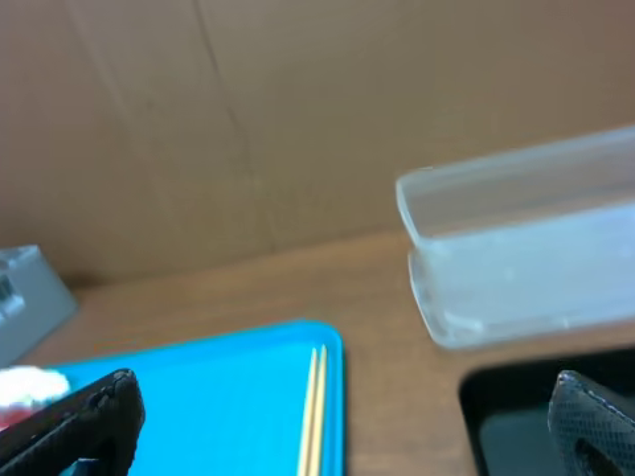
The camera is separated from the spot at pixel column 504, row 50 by 51.4 cm.
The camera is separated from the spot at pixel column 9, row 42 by 55.9 cm.
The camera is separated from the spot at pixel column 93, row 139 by 60.8 cm.
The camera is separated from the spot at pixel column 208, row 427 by 35.9 cm.
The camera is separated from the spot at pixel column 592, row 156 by 46.0 cm.
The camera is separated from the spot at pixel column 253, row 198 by 63.0 cm.
